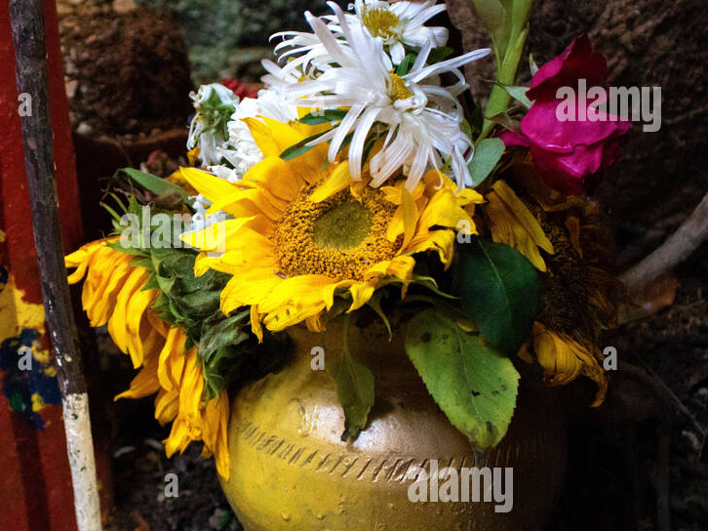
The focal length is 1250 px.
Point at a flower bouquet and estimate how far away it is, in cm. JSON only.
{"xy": [372, 232], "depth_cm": 75.3}
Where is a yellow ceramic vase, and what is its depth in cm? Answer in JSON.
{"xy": [378, 490], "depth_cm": 76.4}
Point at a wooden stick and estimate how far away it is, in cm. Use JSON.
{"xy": [700, 216], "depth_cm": 103.4}
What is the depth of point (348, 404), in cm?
76.3
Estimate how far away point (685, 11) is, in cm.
104.3
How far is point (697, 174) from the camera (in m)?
1.09
